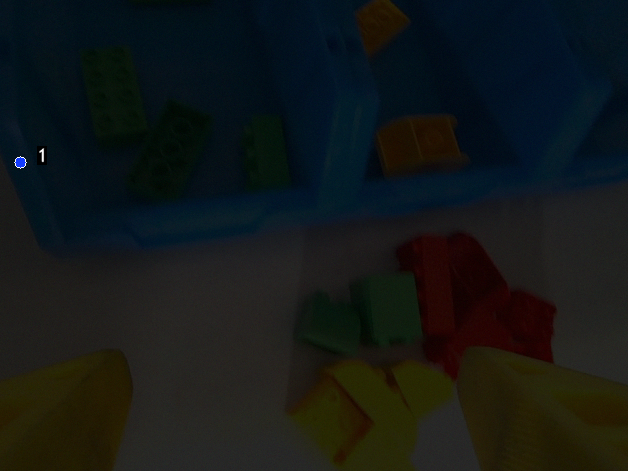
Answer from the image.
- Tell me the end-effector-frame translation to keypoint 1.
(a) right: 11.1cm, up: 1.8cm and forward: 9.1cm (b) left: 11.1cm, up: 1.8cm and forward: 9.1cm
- (b) left: 11.1cm, up: 1.8cm and forward: 9.1cm
